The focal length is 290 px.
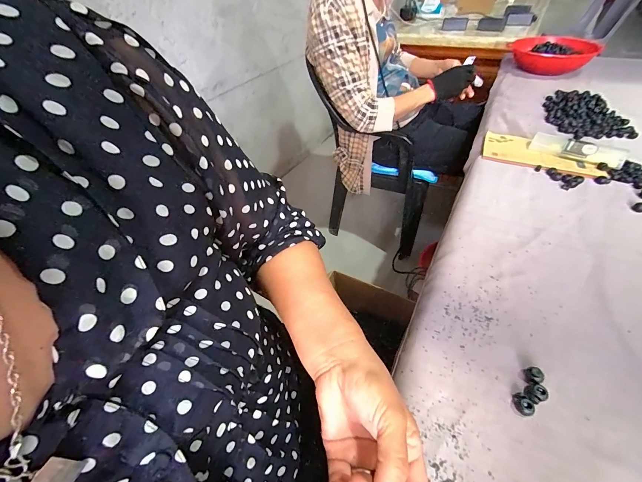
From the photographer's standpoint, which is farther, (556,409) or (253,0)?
(253,0)

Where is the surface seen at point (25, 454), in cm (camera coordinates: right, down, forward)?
(-13.7, 9.8, 13.2)

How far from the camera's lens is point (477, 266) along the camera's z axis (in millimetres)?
402

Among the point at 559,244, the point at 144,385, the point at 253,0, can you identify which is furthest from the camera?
the point at 253,0

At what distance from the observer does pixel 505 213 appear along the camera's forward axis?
0.477 m

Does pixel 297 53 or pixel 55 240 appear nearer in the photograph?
pixel 55 240

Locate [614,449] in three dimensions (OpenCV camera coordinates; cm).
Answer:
(26.3, 18.7, 25.7)

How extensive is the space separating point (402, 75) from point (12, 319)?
0.958m

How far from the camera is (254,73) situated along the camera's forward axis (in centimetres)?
119.2

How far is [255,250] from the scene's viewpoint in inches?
12.73

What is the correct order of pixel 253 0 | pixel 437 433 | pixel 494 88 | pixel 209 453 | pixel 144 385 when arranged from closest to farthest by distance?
pixel 144 385
pixel 209 453
pixel 437 433
pixel 494 88
pixel 253 0

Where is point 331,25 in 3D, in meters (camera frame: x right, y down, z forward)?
(0.025, -0.518, 0.687)

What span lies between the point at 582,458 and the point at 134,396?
370mm

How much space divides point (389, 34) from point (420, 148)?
33.1cm

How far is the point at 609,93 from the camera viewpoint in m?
0.844

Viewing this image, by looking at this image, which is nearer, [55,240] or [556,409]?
[55,240]

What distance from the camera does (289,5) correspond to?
1186mm

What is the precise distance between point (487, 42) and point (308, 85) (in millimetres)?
991

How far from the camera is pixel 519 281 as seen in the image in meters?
0.383

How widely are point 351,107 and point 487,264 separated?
0.546 m

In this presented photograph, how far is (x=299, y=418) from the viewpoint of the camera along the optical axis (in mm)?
332

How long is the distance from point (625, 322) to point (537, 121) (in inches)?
23.88

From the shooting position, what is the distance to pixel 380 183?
0.971 m
